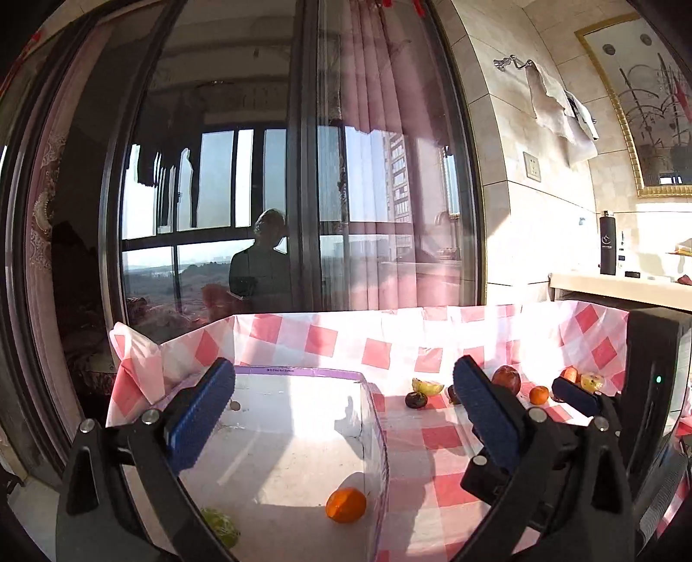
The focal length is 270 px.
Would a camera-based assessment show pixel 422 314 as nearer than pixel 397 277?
Yes

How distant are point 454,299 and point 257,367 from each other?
2.116 ft

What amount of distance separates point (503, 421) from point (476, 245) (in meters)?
0.772

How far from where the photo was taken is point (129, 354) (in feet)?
0.743

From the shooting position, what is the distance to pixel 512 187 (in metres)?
0.620

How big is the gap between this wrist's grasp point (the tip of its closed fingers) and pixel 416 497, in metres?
0.255

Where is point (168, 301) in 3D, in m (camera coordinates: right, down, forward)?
(-0.454, 0.042, 0.582)

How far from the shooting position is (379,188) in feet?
2.242

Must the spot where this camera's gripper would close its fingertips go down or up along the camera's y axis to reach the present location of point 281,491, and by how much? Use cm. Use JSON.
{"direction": "down", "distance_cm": 22.0}

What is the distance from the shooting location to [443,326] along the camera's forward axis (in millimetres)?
511

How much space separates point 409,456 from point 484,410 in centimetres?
31.0

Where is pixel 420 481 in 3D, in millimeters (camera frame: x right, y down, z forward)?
(95, 248, 260)

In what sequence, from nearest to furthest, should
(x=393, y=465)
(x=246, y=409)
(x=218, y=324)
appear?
(x=393, y=465), (x=246, y=409), (x=218, y=324)

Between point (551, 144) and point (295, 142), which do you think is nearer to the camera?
point (295, 142)

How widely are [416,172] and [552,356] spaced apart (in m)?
0.614

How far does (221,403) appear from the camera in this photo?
8.9 cm

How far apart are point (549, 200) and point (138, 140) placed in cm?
128.3

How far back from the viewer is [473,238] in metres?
0.741

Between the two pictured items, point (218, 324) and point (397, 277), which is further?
point (397, 277)

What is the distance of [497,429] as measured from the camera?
0.068 metres

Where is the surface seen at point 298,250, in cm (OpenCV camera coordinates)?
(-10.3, -7.5, 58.0)

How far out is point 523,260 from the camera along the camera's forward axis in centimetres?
65.1

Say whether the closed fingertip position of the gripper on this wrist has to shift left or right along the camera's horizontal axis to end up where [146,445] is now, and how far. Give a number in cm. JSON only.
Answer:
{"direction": "left", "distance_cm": 5.4}

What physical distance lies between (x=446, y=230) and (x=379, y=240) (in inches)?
8.96

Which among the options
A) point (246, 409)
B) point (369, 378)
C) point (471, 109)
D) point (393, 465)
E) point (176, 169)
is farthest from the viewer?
point (471, 109)

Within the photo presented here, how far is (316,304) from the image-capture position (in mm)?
595

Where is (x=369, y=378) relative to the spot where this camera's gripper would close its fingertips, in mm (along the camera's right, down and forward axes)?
(49, 150, 373)
